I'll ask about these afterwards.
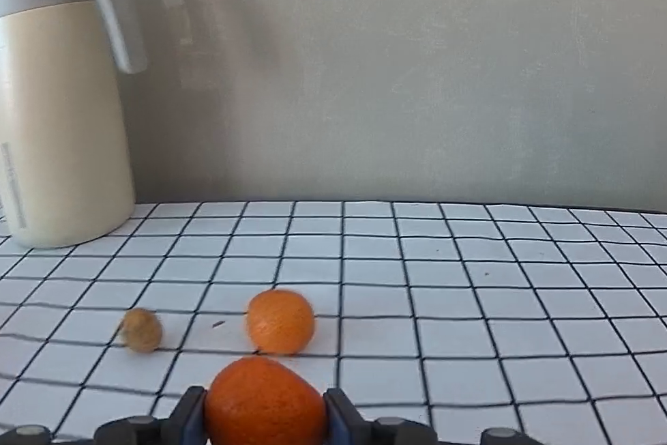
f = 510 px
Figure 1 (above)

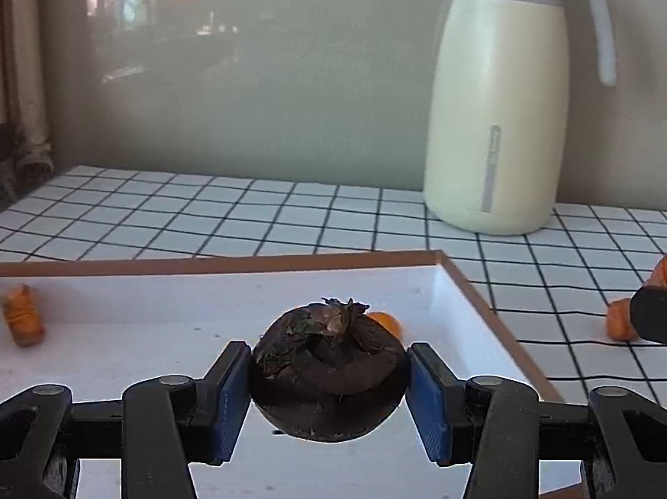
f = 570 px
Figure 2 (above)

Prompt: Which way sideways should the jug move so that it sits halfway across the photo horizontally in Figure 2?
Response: left

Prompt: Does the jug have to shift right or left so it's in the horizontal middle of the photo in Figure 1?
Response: right

